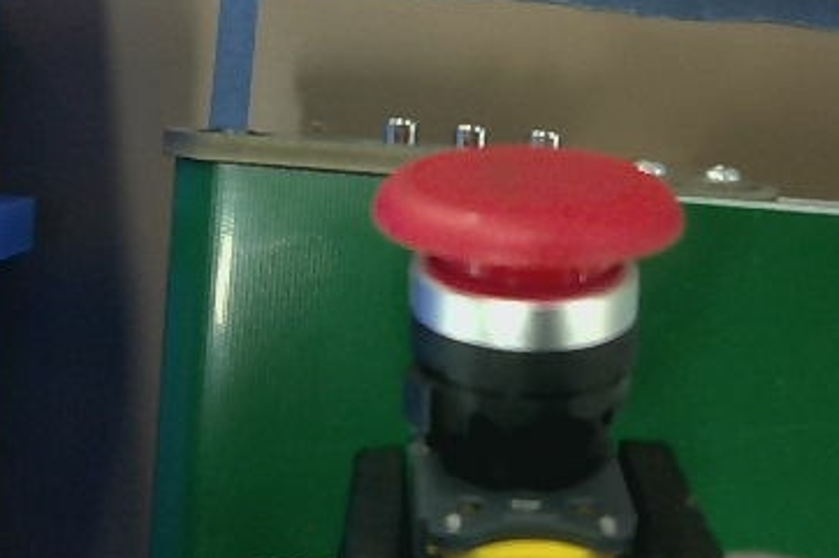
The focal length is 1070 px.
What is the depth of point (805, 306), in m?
0.208
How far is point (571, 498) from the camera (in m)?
0.131
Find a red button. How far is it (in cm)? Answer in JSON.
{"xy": [508, 218], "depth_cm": 13.1}
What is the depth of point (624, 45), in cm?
27.6
